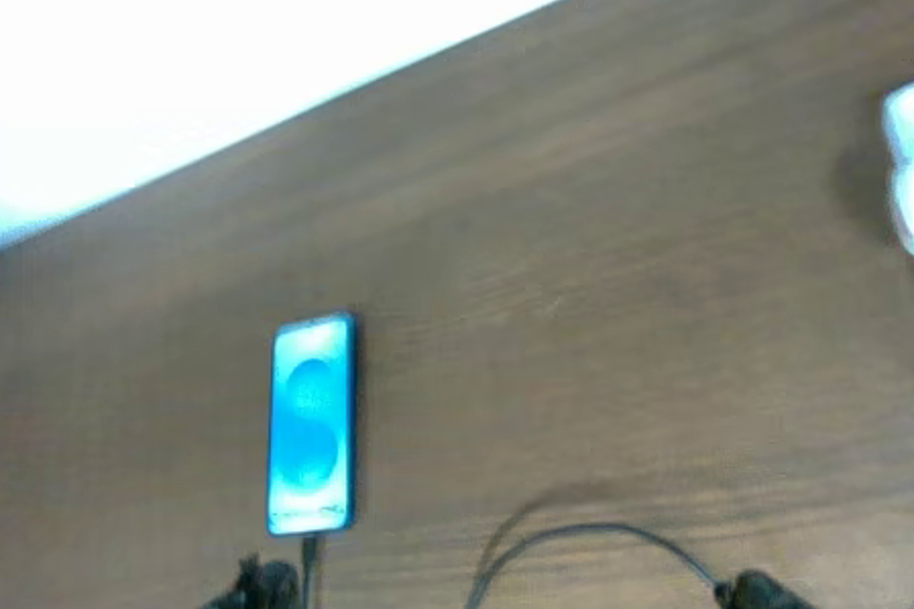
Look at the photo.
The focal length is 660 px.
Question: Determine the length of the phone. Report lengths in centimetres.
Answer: 16.1 centimeters

